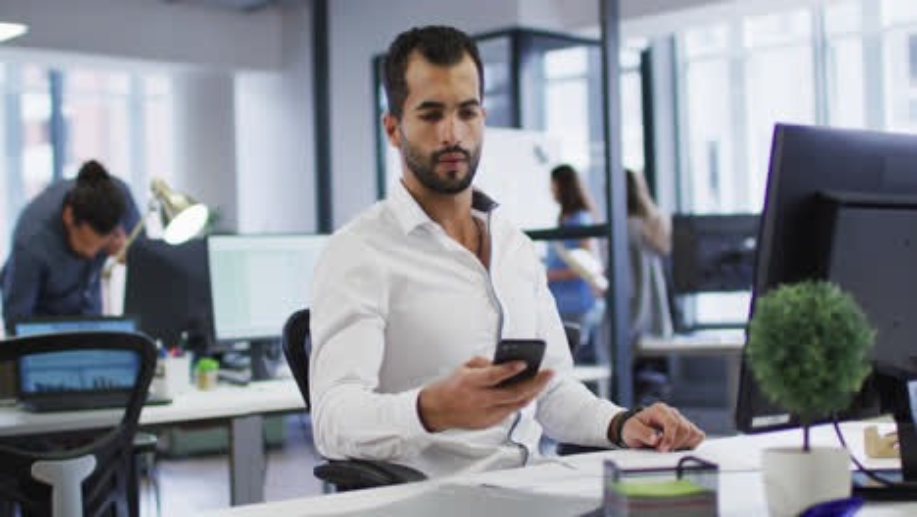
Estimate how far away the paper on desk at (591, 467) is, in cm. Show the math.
Edge pixels: (482, 484), (734, 448)
Actual size: about 37.5 cm
Size in pixels = sqrt((734 - 482)^2 + (484 - 448)^2) = 255 px
Focal length: about 1010 px
Depth = focal length * actual size / size in pixels = 1010 * 37.5 / 255 = 148.5 cm
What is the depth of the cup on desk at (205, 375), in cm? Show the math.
Edge pixels: (205, 356), (205, 390)
Actual size: about 10.8 cm
Size in pixels = 390 - 356 = 34 px
Depth = focal length * actual size / size in pixels = 1010 * 10.8 / 34 = 320.8 cm
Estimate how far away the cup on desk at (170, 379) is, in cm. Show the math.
Edge pixels: (170, 355), (170, 400)
Actual size: about 13.3 cm
Size in pixels = 400 - 355 = 45 px
Depth = focal length * actual size / size in pixels = 1010 * 13.3 / 45 = 298.5 cm
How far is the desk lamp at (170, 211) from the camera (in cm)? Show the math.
Edge pixels: (163, 179), (120, 263)
Actual size: about 30.5 cm
Size in pixels = sqrt((163 - 120)^2 + (263 - 179)^2) = 94 px
Depth = focal length * actual size / size in pixels = 1010 * 30.5 / 94 = 327.7 cm
